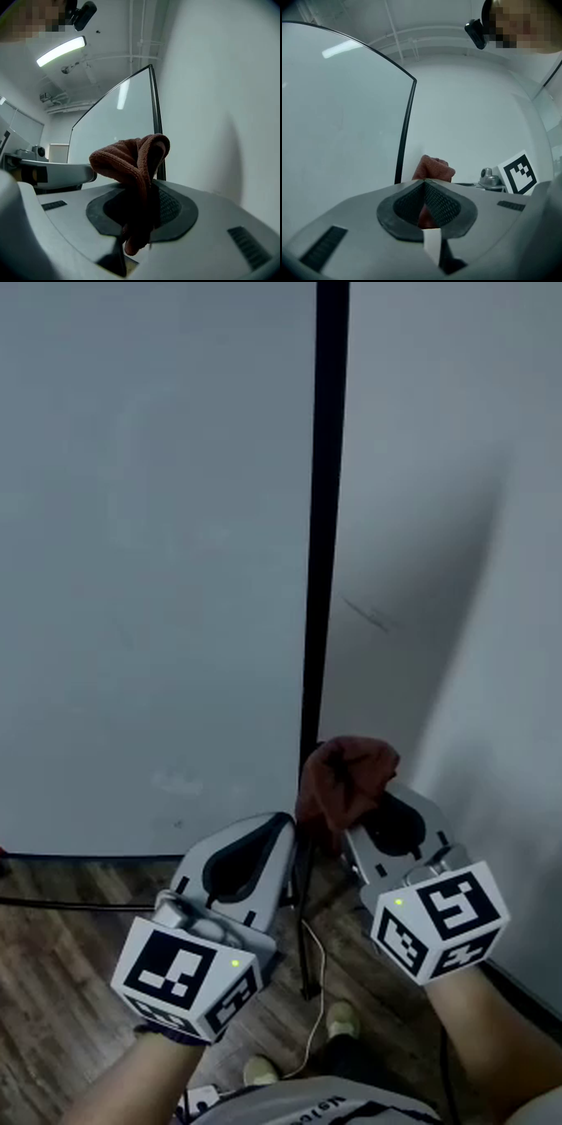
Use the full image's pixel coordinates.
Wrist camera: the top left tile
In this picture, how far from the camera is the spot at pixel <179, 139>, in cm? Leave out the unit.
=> 74.6
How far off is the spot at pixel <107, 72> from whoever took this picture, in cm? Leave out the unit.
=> 183.7
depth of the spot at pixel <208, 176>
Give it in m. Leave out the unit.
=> 0.375
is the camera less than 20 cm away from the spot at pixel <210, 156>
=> no
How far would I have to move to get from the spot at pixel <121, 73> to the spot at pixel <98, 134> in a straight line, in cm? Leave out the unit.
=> 235.9
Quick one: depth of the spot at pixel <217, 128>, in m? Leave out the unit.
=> 0.332
